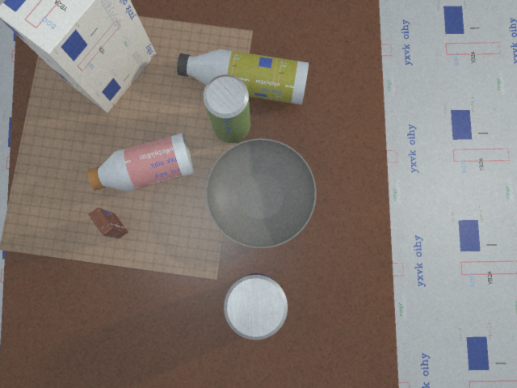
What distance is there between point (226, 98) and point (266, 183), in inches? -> ~6.4 inches
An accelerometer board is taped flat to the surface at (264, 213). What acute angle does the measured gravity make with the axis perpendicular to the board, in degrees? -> ~0°
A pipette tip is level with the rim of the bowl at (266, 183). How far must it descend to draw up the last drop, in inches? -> ~1.5 inches
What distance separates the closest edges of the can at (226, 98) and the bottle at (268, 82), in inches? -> ~0.5 inches
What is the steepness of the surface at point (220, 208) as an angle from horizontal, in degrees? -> ~37°
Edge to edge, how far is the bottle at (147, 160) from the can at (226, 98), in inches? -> ~1.6 inches
